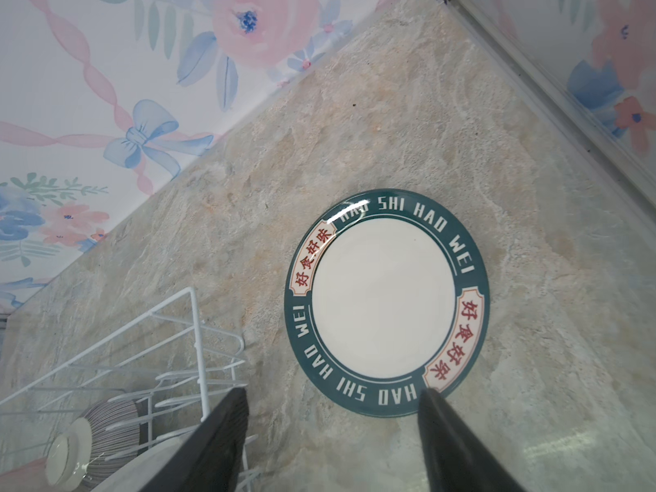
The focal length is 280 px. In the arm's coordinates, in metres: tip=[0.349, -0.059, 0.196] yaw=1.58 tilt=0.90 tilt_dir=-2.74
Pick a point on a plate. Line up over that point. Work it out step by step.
Plate: at (387, 292)
Going straight down, the gripper lands at: (416, 370)
Gap right in the picture: about -0.022 m
Gap up in the picture: about 0.066 m
Picture right, in the arm's axes = (cos(yaw), sin(yaw)) = (cos(1.58), sin(1.58)) = (-0.009, 1.000)
Picture up, in the arm's axes = (-sin(yaw), cos(yaw)) = (-1.000, -0.009)
Move = gap right * picture right + gap up * picture up = -0.022 * (-0.009, 1.000) + 0.066 * (-1.000, -0.009) = (-0.066, -0.023) m
New position = tip + move = (0.349, -0.059) + (-0.066, -0.023) = (0.283, -0.082) m
Distance to move = sqrt((-0.066)^2 + (-0.023)^2) = 0.070 m
Lined up to begin with (within 0.02 m)? 0.070 >= 0.02, so no
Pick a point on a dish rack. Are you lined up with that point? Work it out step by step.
Dish rack: at (144, 378)
Going straight down, the gripper lands at: (416, 370)
Gap right in the picture: about -0.399 m
Gap up in the picture: about -0.016 m
Picture right, in the arm's axes = (cos(yaw), sin(yaw)) = (cos(1.58), sin(1.58)) = (-0.009, 1.000)
Picture up, in the arm's axes = (-sin(yaw), cos(yaw)) = (-1.000, -0.009)
Move = gap right * picture right + gap up * picture up = -0.399 * (-0.009, 1.000) + (-0.016) * (-1.000, -0.009) = (0.020, -0.399) m
New position = tip + move = (0.349, -0.059) + (0.020, -0.399) = (0.369, -0.458) m
Distance to move = sqrt(0.020^2 + (-0.399)^2) = 0.400 m
Lined up (within 0.02 m)? 0.400 >= 0.02, so no
